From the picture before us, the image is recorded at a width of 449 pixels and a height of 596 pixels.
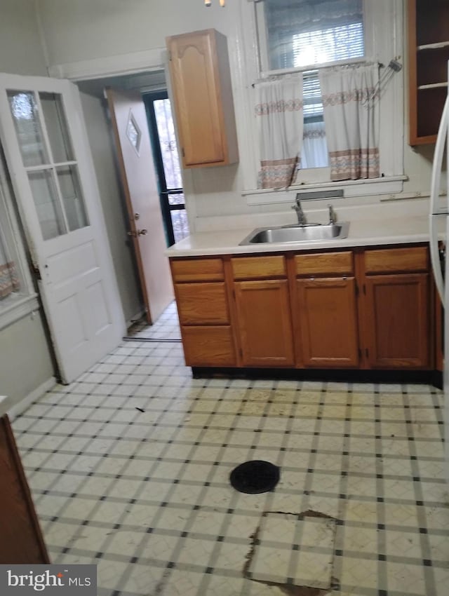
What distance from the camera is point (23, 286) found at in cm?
314

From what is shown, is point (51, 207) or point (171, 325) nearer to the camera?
point (51, 207)

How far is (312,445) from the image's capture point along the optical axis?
2.39 metres

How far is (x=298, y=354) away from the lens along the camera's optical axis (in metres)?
2.91

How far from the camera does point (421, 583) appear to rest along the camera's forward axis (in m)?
1.62

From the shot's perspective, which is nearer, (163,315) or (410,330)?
(410,330)

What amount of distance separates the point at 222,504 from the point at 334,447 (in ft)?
2.01

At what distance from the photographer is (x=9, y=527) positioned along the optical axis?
1.35m

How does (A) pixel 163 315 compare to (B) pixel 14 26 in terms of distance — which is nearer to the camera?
(B) pixel 14 26

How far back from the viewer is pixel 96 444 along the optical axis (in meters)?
2.64

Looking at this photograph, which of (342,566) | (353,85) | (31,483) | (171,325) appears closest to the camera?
(342,566)

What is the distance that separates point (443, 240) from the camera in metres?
2.42

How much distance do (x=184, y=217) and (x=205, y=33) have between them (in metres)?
2.42

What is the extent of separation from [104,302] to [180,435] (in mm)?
1494

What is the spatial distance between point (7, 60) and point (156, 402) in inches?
89.7

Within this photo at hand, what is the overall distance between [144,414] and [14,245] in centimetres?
131

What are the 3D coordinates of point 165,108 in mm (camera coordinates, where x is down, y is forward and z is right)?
(-1841, 4816, -575)

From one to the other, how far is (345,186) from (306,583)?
2.29m

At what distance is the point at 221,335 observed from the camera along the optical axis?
3.02 meters

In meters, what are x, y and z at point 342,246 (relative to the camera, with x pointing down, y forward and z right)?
(-0.27, 2.61, 0.62)

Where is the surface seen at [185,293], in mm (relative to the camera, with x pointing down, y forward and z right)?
(-27, 2990, -235)

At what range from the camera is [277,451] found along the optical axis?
7.80 ft

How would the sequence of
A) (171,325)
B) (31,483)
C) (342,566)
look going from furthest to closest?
1. (171,325)
2. (31,483)
3. (342,566)
